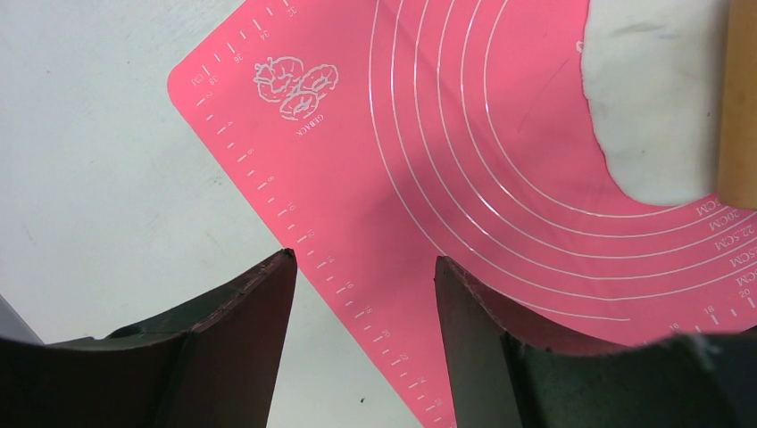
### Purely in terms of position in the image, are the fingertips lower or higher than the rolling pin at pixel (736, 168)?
lower

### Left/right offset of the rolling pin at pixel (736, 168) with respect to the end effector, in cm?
right: 16.4 cm

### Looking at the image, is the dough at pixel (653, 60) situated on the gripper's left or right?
right

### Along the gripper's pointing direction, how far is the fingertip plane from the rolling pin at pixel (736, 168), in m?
0.044 m

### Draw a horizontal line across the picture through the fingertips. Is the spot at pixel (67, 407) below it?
yes

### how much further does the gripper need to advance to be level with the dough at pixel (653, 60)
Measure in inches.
3.8 in

